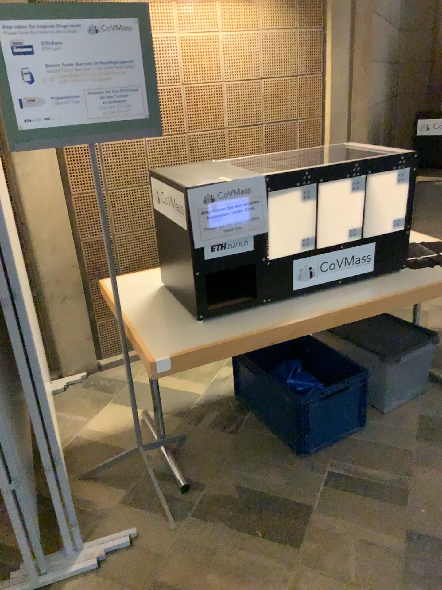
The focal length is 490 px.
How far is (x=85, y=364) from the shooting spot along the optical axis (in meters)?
2.99

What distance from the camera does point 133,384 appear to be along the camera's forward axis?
2551 mm

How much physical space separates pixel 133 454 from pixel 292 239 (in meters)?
1.18

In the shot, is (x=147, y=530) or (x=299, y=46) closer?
(x=147, y=530)

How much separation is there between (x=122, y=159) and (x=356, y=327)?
1550mm

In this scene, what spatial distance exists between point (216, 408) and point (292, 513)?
2.56 feet

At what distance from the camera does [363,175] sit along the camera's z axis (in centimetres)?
194

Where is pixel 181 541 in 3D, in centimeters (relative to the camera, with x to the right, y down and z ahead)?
(-14, 94, 183)

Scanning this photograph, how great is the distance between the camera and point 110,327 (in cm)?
304

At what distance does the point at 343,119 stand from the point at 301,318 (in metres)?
1.92

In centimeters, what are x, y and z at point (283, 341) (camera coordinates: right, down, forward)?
(25, 20, 191)

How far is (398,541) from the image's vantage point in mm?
1769

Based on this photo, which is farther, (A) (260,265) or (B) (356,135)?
(B) (356,135)

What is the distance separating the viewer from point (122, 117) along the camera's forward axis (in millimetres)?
1628

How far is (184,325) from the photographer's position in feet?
6.05

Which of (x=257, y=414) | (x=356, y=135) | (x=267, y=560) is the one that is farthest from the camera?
(x=356, y=135)

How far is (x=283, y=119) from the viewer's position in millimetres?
3051

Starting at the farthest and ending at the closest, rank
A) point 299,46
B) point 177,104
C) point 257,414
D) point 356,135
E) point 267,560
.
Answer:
1. point 356,135
2. point 299,46
3. point 177,104
4. point 257,414
5. point 267,560

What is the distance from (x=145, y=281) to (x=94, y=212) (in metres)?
0.67

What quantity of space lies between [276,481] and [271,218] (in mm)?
1103

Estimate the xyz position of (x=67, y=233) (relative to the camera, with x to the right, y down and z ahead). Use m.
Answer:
(-0.83, -0.30, 2.65)

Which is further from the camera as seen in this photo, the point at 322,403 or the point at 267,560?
the point at 322,403

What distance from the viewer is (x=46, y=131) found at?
154 cm
